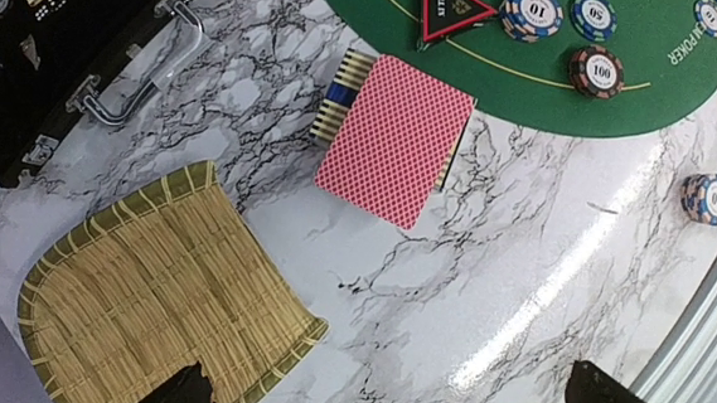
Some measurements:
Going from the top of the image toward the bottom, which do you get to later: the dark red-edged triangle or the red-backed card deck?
the red-backed card deck
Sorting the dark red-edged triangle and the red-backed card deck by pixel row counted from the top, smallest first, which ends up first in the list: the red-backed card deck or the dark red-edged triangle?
the dark red-edged triangle
